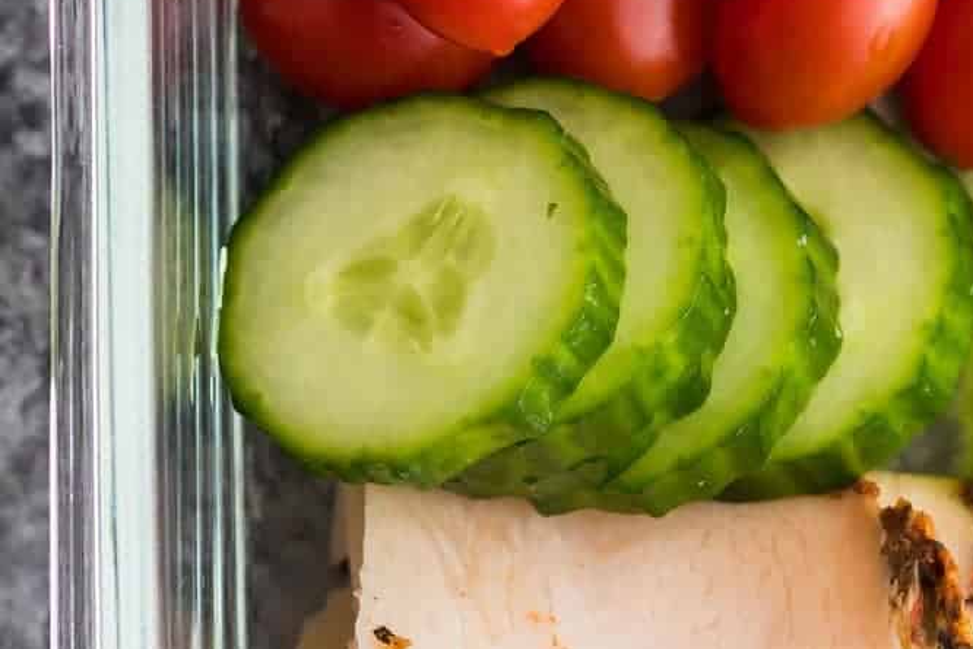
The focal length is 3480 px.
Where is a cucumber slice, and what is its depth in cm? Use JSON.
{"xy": [649, 293], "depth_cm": 37.2}
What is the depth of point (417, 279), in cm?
37.1
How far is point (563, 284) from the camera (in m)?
0.36
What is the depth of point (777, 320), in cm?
37.9
